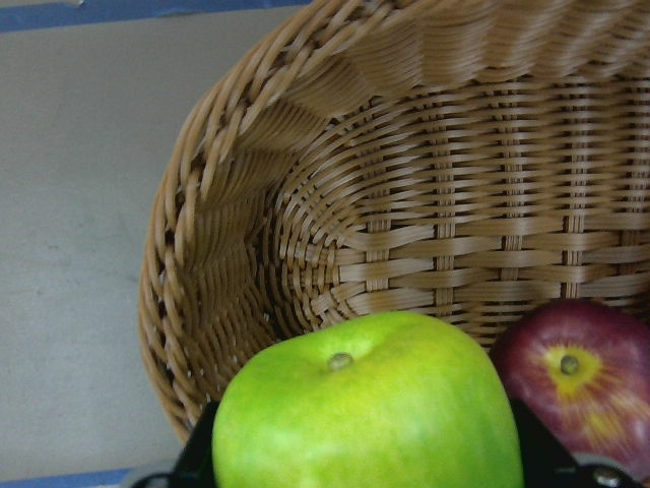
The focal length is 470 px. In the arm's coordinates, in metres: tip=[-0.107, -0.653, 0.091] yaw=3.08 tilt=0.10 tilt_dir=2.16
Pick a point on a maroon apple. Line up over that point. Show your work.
Maroon apple: pixel (574, 358)
Going straight down, the gripper lands at: (340, 326)
Gap right in the picture ≈ 0.090 m
Gap up in the picture ≈ 0.004 m
Picture right, in the arm's axes = (cos(yaw), sin(yaw)) = (cos(3.08), sin(3.08)) = (-0.998, 0.062)
Picture up, in the arm's axes = (-sin(yaw), cos(yaw)) = (-0.062, -0.998)
Move = gap right × picture right + gap up × picture up = 0.090 × (-0.998, 0.062) + 0.004 × (-0.062, -0.998) = (-0.090, 0.002) m
Goal = tip + move = (-0.107, -0.653) + (-0.090, 0.002) = (-0.197, -0.651) m
Length of the move = √((-0.090)² + 0.002²) = 0.090 m
Lined up already (within 0.02 m)? 0.090 ≥ 0.02, so no
